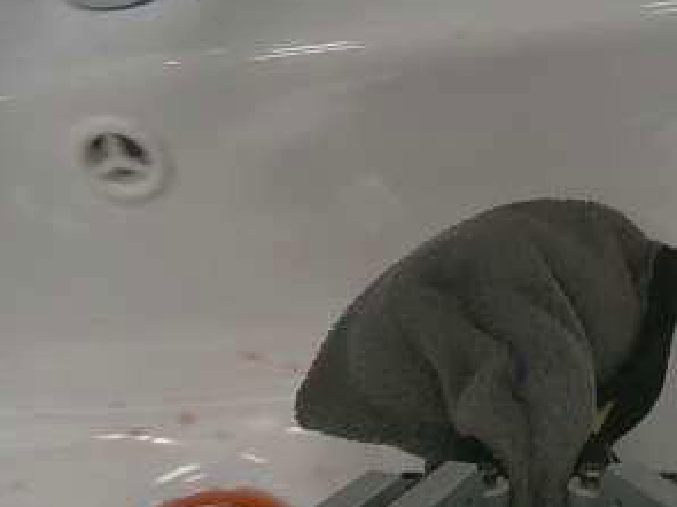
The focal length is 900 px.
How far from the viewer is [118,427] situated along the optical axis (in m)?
0.31

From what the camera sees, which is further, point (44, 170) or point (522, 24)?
point (44, 170)

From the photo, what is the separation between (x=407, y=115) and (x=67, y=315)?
13.2 cm

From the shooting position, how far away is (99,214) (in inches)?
11.01

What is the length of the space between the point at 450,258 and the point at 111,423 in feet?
0.52

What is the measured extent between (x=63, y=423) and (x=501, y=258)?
7.11 inches

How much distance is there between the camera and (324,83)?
0.24 metres

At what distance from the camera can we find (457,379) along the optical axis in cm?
18.9

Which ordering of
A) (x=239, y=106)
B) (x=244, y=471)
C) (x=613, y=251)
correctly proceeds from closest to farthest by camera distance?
(x=613, y=251)
(x=239, y=106)
(x=244, y=471)

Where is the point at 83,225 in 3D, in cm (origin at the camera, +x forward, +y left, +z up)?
(28.3, 7.5, 0.8)

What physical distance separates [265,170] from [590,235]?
0.323 feet

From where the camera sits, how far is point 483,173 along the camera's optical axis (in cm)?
24.9

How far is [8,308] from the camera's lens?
11.99 inches

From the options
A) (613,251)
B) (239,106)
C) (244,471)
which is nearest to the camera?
(613,251)

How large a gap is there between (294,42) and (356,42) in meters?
0.02

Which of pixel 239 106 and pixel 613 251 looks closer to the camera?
pixel 613 251

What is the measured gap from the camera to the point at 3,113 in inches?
10.59

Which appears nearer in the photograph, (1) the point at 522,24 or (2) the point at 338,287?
(1) the point at 522,24

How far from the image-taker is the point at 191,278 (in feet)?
0.94

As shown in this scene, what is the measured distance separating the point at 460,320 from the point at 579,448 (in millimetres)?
39

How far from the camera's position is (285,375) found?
0.30m

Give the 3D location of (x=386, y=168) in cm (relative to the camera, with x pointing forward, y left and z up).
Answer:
(25.4, -1.4, 2.4)

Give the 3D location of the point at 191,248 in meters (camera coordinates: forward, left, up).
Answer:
(0.281, 0.043, 0.001)
